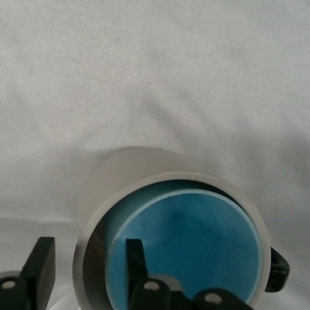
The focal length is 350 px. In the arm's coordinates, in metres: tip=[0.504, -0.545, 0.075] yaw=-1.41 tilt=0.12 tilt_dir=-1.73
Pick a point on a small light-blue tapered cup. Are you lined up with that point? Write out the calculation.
Small light-blue tapered cup: at (186, 245)
Going straight down, the gripper lands at: (89, 267)
Gap right in the picture ≈ 0.062 m
Gap up in the picture ≈ -0.012 m (measured in the arm's xy plane; from this camera angle, the point appears above the landing spot)
Picture right, in the arm's axes = (cos(yaw), sin(yaw)) = (cos(-1.41), sin(-1.41)) = (0.160, -0.987)
Picture up, in the arm's axes = (-sin(yaw), cos(yaw)) = (0.987, 0.160)
Move = gap right · picture right + gap up · picture up = 0.062 · (0.160, -0.987) + (-0.012) · (0.987, 0.160) = (-0.002, -0.063) m
Goal = tip + move = (0.504, -0.545) + (-0.002, -0.063) = (0.502, -0.608) m
Distance to move = √((-0.002)² + (-0.063)²) = 0.063 m
Lined up (within 0.02 m)? 0.063 ≥ 0.02, so no
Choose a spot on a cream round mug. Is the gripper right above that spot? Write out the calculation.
Cream round mug: at (117, 185)
Going straight down, the gripper lands at: (89, 267)
Gap right in the picture ≈ 0.015 m
Gap up in the picture ≈ 0.036 m
Picture right, in the arm's axes = (cos(yaw), sin(yaw)) = (cos(-1.41), sin(-1.41)) = (0.160, -0.987)
Picture up, in the arm's axes = (-sin(yaw), cos(yaw)) = (0.987, 0.160)
Move = gap right · picture right + gap up · picture up = 0.015 · (0.160, -0.987) + 0.036 · (0.987, 0.160) = (0.038, -0.009) m
Goal = tip + move = (0.504, -0.545) + (0.038, -0.009) = (0.542, -0.554) m
Distance to move = √(0.038² + (-0.009)²) = 0.039 m
Lined up (within 0.02 m)? 0.039 ≥ 0.02, so no
